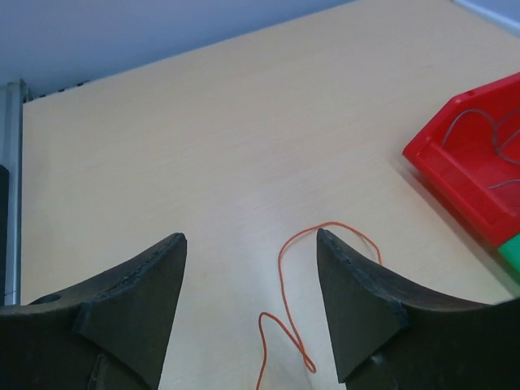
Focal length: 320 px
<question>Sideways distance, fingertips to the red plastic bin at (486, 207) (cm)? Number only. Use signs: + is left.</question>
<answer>-19.2</answer>
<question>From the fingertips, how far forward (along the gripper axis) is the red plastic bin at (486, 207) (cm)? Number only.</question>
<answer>8.0</answer>
